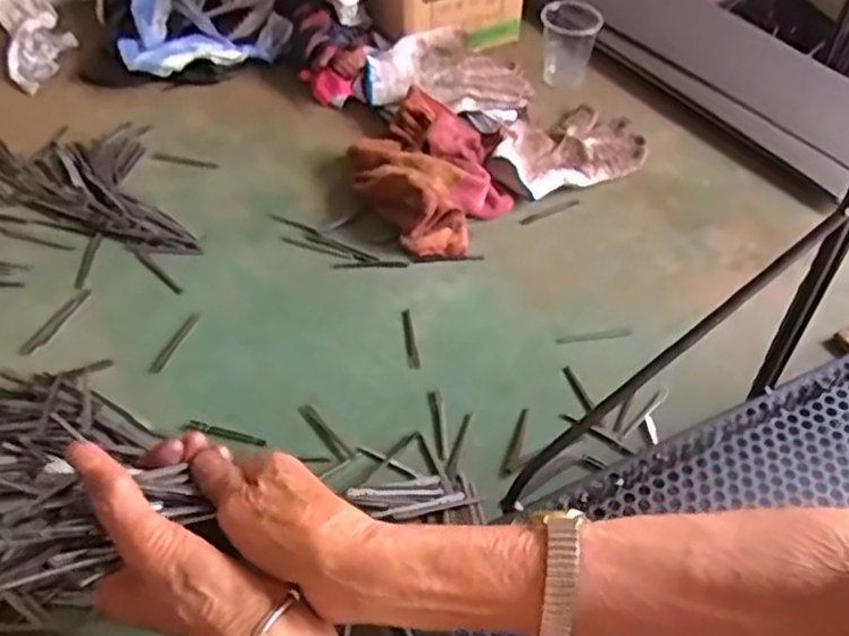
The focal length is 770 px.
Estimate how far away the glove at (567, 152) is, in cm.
81.0
